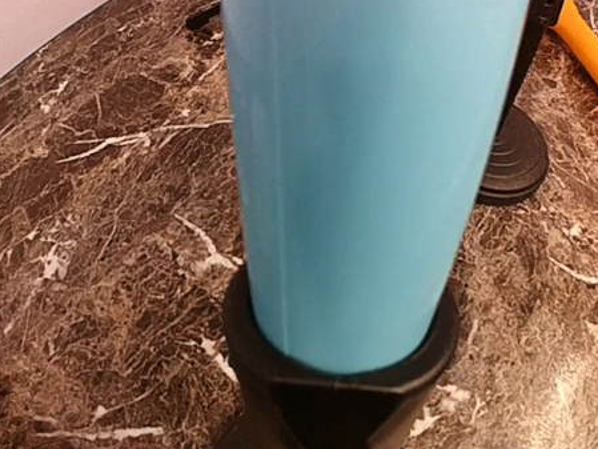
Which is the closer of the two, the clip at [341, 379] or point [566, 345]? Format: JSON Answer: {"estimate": "clip at [341, 379]"}
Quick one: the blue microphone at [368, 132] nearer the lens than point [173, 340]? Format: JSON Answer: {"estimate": true}
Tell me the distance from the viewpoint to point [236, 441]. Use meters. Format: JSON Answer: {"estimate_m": 0.220}
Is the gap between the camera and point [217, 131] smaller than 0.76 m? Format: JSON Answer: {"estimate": true}
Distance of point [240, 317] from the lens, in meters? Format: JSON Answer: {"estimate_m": 0.076}
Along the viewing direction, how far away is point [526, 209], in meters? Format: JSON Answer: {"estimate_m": 0.314}
